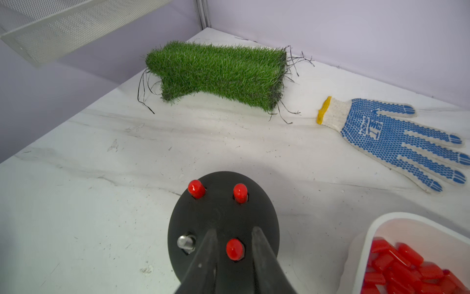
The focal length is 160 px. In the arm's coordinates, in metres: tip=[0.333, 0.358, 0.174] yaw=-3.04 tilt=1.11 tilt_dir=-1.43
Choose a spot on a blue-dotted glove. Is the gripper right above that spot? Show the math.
Blue-dotted glove: at (405, 145)
Where the gripper would land: (236, 244)
Offset right in the picture ~ 0.275 m
Offset up in the picture ~ 0.148 m
Picture right, in the arm's axes = (cos(yaw), sin(yaw)) = (cos(-3.04), sin(-3.04)) = (-0.995, -0.101)
Picture up, in the arm's axes = (-sin(yaw), cos(yaw)) = (0.101, -0.995)
Move = offset right * picture right + offset up * picture up = 0.275 * (-0.995, -0.101) + 0.148 * (0.101, -0.995) = (-0.259, -0.175) m
Target = tip + move = (0.333, 0.358) + (-0.259, -0.175) = (0.074, 0.183) m
Distance to move = sqrt((-0.259)**2 + (-0.175)**2) = 0.313 m
Lined up (within 0.02 m)? 0.313 >= 0.02, so no
